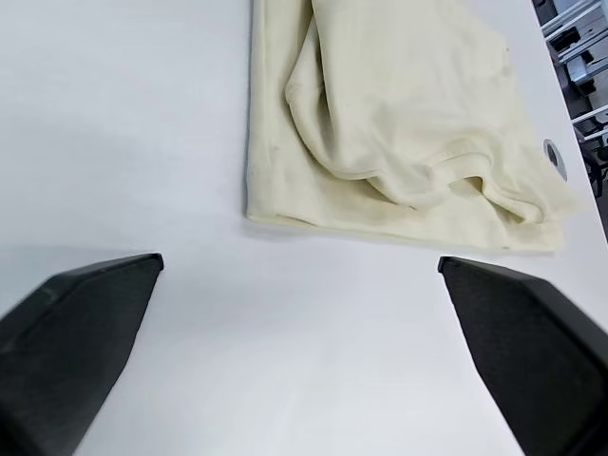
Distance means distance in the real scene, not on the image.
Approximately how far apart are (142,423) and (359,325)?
105mm

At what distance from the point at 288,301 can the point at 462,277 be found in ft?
0.241

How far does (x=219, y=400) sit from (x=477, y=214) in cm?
23.2

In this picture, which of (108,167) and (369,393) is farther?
(369,393)

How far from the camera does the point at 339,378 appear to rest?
0.467 feet

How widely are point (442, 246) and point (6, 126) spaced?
0.232 meters

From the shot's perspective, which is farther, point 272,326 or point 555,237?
point 555,237

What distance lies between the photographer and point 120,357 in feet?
0.268

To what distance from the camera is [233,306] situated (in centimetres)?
12.2

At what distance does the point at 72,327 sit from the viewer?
0.062 metres

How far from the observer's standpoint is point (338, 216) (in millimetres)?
158

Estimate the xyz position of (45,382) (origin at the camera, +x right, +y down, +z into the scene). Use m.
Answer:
(-0.049, 0.026, 0.054)

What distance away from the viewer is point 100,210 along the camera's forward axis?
4.02 inches

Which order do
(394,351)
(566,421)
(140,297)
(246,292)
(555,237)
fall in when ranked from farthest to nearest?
1. (555,237)
2. (394,351)
3. (246,292)
4. (140,297)
5. (566,421)

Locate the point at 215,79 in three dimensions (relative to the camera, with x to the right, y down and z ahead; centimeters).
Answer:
(-4.2, -7.8, 13.6)

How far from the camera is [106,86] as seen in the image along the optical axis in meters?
0.112

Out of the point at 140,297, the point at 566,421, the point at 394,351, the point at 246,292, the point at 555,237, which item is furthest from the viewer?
the point at 555,237

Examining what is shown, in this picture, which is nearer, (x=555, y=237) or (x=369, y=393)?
(x=369, y=393)

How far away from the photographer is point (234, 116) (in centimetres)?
13.8

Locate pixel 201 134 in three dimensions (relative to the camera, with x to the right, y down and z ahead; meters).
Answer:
(-0.045, -0.049, 0.128)

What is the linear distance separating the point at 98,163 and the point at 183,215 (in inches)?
1.32

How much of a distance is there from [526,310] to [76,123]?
148mm

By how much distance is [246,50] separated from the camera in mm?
148
